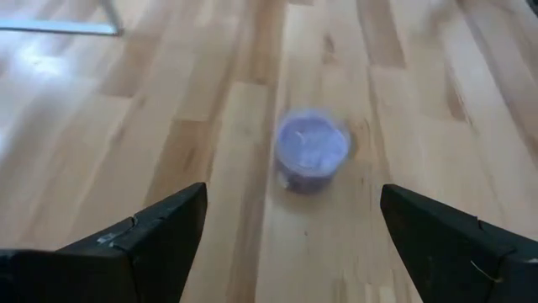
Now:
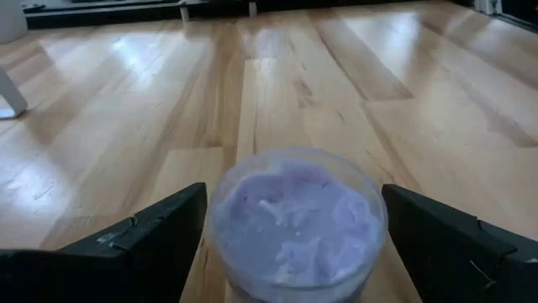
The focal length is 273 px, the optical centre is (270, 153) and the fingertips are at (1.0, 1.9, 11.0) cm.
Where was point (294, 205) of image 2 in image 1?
[311, 136]
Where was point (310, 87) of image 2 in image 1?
[334, 44]
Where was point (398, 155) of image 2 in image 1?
[377, 113]
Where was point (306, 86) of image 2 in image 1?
[331, 42]
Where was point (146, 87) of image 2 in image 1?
[209, 18]
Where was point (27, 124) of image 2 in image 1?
[123, 44]
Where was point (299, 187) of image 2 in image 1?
[315, 125]
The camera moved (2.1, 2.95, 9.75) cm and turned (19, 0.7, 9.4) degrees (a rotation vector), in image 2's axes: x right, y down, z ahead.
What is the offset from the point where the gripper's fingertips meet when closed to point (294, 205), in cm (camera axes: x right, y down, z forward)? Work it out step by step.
Match in image 1: (311, 136)
Lens distortion: small
With the camera's turn undone = (311, 136) rotated by (-19, -0.7, -9.4) degrees = (313, 221)
Disparity in x = 313 - 294 = 19 px
Pixels from centre = 313 - 270 = 43 px
Depth = (focal length · move right - pixels from centre · move ahead) / disparity = (273 · 2.1 - 43 · 9.75) / 19 = (573.3 - 419.25) / 19 = 154.05 / 19 = 8.1 cm
Right of the camera = (x - centre x) · depth / focal length = (294 - 270) · 8.1 / 273 = 0.7 cm
Down from the camera = (y - centre y) · depth / focal length = (205 - 153) · 8.1 / 273 = 1.5 cm
From the fingertips = (right, down, depth) - fingertips = (0.7, 1.5, 8.1) - (1.0, 1.9, 11.0) = (-0.3, -0.4, -2.9) cm
If I closed now, would that point be between the fingertips? maybe
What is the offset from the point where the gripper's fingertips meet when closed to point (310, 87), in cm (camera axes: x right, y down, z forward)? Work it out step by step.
Match in image 1: (334, 44)
Lens distortion: small
With the camera's turn undone = (334, 44) rotated by (-19, -0.7, -9.4) degrees = (316, 132)
Disparity in y = 132 - 87 = 45 px
Pixels from centre = 132 - 153 = -21 px
Depth = (focal length · move down - pixels from centre · move ahead) / disparity = (273 · 2.95 - (-21) · 9.75) / 45 = (805.35 - (-204.75)) / 45 = 1010.1 / 45 = 22.4 cm
Right of the camera = (x - centre x) · depth / focal length = (310 - 270) · 22.4 / 273 = 3.3 cm
Down from the camera = (y - centre y) · depth / focal length = (87 - 153) · 22.4 / 273 = -5.4 cm
From the fingertips = (right, down, depth) - fingertips = (3.3, -5.4, 22.4) - (1.0, 1.9, 11.0) = (2.3, -7.3, 11.4) cm
If I closed now, would that point be between the fingertips? no
